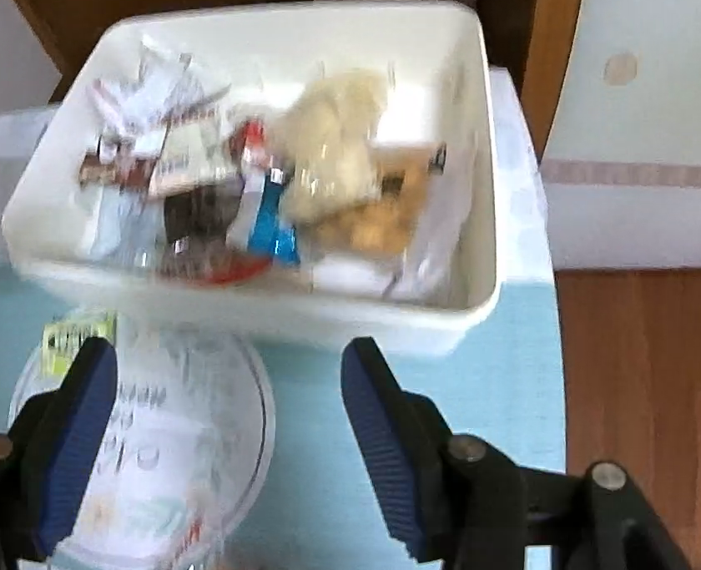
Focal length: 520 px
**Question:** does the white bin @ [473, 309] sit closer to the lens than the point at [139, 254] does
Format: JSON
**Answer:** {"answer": true}

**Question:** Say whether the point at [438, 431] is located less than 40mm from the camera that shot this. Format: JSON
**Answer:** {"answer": false}

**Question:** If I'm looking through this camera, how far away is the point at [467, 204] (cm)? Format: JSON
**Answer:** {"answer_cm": 29.3}

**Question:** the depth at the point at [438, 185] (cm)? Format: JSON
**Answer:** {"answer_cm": 29.1}

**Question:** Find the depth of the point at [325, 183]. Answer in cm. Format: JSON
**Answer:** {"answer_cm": 30.1}

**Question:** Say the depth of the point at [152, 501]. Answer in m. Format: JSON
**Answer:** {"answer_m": 0.290}

